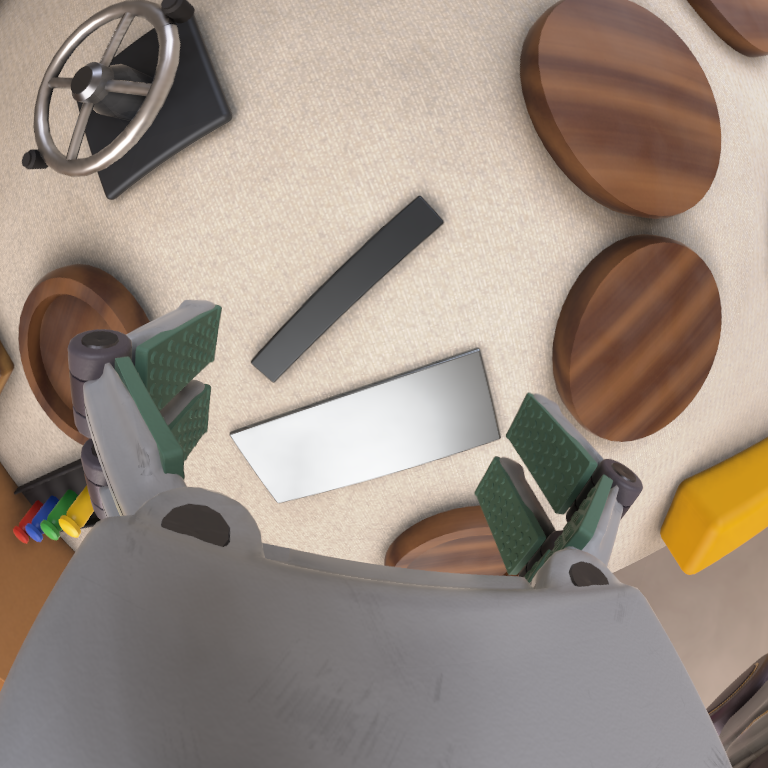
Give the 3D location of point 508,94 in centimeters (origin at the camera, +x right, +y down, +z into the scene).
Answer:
(8.4, -19.6, 17.9)

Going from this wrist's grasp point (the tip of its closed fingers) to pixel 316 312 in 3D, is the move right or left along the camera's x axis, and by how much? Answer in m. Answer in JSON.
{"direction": "left", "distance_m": 0.039}

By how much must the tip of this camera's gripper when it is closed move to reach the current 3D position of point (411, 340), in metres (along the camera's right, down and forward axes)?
(0.027, -0.042, 0.132)

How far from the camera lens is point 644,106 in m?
0.152

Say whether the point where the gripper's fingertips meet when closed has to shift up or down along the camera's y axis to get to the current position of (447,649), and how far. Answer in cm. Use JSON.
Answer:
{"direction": "down", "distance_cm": 1.6}

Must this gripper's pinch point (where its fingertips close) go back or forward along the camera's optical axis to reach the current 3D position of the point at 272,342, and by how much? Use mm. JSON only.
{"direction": "forward", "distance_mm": 121}

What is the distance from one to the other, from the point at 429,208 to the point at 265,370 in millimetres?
163

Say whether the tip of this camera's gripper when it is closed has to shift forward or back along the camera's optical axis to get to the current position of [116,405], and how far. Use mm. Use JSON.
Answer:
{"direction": "back", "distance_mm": 77}

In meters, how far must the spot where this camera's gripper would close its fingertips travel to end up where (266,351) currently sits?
0.151

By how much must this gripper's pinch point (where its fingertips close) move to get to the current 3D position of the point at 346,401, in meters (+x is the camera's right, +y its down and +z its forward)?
(-0.022, 0.003, 0.148)

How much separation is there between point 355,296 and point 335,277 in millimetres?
19

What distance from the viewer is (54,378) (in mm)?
250

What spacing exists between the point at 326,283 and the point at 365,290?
27mm

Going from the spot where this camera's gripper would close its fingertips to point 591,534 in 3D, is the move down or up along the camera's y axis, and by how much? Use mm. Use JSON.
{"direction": "down", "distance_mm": 19}

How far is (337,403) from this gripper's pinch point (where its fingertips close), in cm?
15.2

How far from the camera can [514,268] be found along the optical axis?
0.237 meters

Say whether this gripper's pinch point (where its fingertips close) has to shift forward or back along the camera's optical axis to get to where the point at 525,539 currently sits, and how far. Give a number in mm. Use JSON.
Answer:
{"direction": "back", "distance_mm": 25}

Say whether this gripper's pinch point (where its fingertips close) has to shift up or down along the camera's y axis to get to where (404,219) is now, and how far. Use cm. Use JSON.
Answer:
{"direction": "up", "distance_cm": 11.5}

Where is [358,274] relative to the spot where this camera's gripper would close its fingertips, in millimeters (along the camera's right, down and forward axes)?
(-9, -83, 101)

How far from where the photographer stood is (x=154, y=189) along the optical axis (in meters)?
0.199
